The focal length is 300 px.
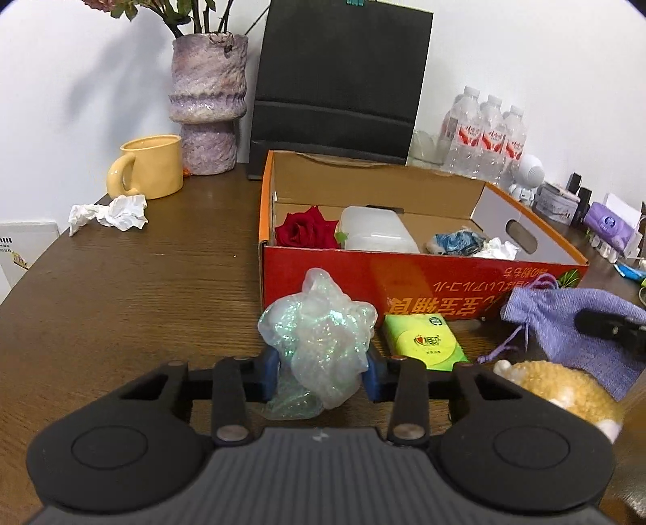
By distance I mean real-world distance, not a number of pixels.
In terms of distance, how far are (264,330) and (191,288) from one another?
0.142 m

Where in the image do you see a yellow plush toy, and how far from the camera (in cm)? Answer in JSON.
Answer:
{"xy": [565, 394], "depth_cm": 12.1}

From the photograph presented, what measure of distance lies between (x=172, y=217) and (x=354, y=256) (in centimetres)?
26.6

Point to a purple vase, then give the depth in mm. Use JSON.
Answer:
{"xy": [208, 105], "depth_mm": 387}

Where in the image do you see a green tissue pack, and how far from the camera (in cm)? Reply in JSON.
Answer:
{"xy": [422, 337], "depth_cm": 19.6}

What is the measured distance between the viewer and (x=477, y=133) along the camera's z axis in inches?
19.74

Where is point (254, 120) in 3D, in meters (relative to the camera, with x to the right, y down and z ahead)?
(-0.103, -0.231, 0.415)

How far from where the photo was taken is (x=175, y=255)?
0.274 meters

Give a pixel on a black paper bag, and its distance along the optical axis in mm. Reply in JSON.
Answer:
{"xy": [339, 81], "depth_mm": 395}

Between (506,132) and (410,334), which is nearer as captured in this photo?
(410,334)

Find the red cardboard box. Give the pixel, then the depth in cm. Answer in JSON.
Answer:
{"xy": [424, 283], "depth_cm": 20.2}

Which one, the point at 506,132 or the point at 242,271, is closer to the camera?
the point at 242,271

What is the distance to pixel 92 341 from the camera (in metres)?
0.174

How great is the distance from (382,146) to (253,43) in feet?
0.988

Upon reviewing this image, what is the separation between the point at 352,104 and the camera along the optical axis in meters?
0.416

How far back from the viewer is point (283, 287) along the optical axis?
0.619 feet

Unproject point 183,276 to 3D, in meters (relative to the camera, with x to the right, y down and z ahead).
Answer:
(-0.124, 0.005, 0.252)

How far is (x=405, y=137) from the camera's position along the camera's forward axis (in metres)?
0.445

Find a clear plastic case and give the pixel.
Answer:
(376,230)

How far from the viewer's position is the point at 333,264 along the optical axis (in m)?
0.181

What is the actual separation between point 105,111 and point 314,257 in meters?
0.632

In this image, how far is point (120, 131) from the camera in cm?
48.8

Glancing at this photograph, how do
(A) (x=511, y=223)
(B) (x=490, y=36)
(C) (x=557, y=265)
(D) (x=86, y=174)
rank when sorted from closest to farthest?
(C) (x=557, y=265) < (A) (x=511, y=223) < (B) (x=490, y=36) < (D) (x=86, y=174)
